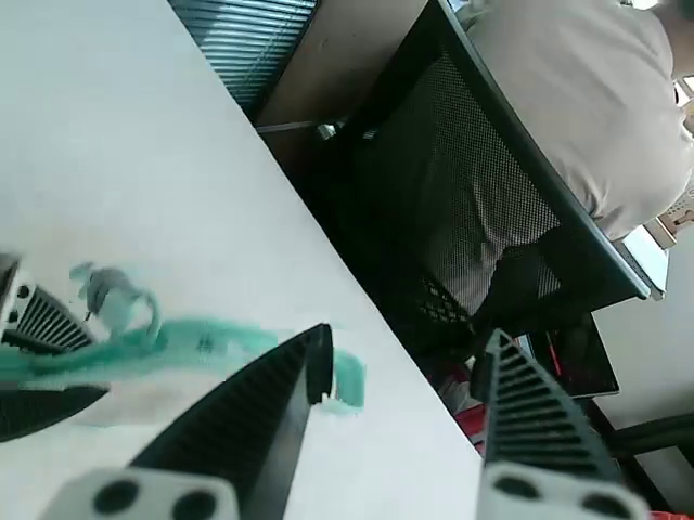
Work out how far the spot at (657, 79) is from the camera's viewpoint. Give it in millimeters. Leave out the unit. 676
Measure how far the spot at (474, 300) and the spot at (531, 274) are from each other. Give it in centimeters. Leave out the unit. 11.0
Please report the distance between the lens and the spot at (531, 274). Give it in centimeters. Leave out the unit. 67.4
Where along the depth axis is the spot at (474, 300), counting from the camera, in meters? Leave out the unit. 0.757
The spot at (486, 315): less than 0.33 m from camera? No
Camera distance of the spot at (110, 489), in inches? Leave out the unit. 2.9
